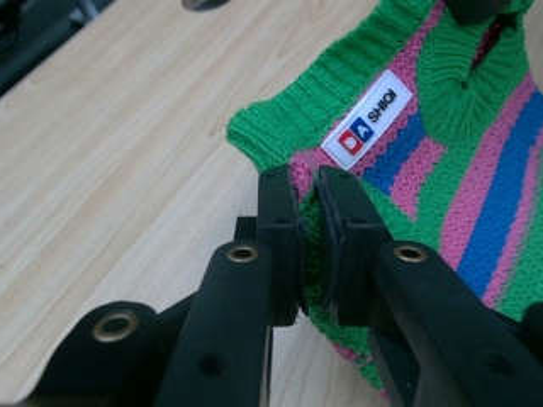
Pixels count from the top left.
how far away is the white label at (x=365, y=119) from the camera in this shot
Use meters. 0.127 meters
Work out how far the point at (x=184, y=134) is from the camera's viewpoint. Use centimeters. 23.0 centimeters
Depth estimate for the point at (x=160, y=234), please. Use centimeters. 19.5 centimeters
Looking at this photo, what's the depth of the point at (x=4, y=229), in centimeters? 21.8 centimeters
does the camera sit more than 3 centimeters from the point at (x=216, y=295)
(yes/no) yes
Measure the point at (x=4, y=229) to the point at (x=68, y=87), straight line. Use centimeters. 11.9 centimeters
